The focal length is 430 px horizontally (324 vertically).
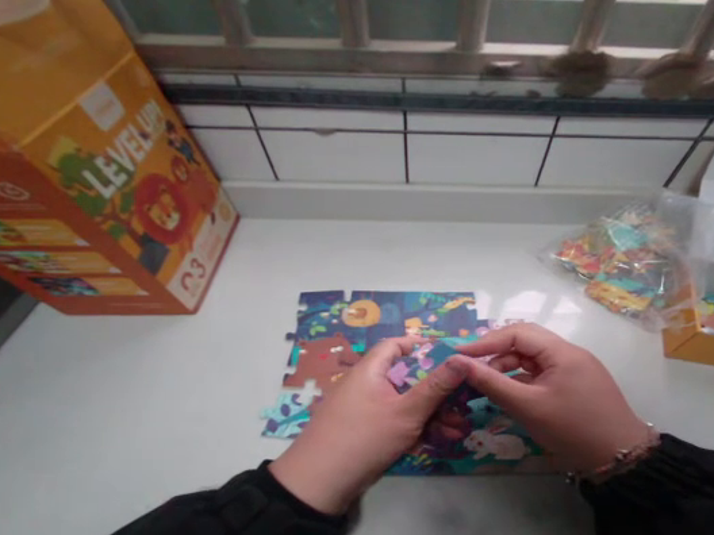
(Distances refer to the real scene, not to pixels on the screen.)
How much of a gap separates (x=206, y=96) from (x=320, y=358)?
1.117 ft

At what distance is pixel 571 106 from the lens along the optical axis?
1.356ft

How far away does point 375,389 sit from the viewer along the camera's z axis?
0.913 feet

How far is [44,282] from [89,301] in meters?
0.040

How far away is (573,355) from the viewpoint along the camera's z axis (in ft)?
0.843

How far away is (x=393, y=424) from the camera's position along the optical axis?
25.4 centimetres

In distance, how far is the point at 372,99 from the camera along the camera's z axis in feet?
1.450

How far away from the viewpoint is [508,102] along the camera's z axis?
42.2 centimetres

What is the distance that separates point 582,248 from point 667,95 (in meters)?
0.199

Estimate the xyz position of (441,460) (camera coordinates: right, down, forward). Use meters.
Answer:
(0.064, 0.199, 0.306)

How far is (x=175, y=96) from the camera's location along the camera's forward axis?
1.537 feet

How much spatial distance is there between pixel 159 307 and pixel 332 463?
28.9 centimetres

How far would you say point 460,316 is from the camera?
1.374 feet

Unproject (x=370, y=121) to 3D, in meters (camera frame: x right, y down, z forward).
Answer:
(0.019, -0.189, 0.461)

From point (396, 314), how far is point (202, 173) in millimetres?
278

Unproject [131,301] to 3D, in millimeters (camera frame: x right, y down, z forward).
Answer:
(-202, 45, 444)

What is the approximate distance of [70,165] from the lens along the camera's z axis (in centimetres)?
33.0
